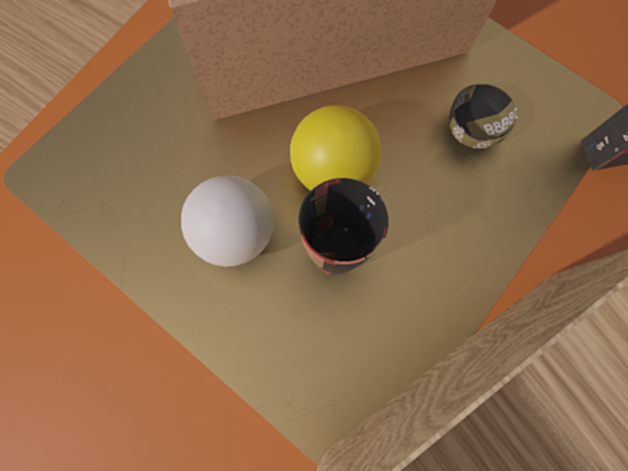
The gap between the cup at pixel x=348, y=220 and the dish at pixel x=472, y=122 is 112 mm.
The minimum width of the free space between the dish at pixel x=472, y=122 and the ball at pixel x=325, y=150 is 68 mm.
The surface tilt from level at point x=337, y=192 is 86°.
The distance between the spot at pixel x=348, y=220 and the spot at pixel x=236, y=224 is 87 mm.
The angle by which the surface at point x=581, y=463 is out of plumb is 90°.
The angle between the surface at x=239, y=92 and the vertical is 0°.
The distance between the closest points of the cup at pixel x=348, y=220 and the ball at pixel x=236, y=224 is 23 mm.
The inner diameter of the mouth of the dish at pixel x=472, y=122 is 49 mm.
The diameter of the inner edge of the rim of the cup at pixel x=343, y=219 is 52 mm.
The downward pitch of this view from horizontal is 75°.
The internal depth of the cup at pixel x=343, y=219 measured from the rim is 75 mm.
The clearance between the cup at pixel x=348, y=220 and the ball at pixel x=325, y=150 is 10 mm.
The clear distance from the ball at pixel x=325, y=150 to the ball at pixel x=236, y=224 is 28 mm.
